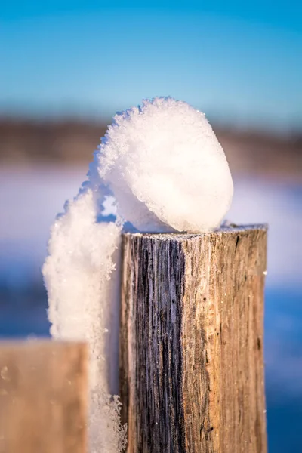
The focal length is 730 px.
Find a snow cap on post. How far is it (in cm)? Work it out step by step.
Pixel: (165, 168)
Opposite edges: (120, 114), (215, 227)
Apparent size = √((215 - 120)² + (227 - 114)²) = 148 px
Real size ≈ 11.6 cm
Distance from the camera = focal length × real size / apparent size = 730 × 11.6 / 148 = 57.2 cm
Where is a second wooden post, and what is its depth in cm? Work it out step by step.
Pixel: (195, 341)
Opposite edges: (192, 452), (195, 235)
Apparent size = √((195 - 192)² + (452 - 235)²) = 217 px
Real size ≈ 16.4 cm
Distance from the camera = focal length × real size / apparent size = 730 × 16.4 / 217 = 55.2 cm
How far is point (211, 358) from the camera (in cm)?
53.4
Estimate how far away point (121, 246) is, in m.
0.59
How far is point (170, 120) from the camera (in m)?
0.57
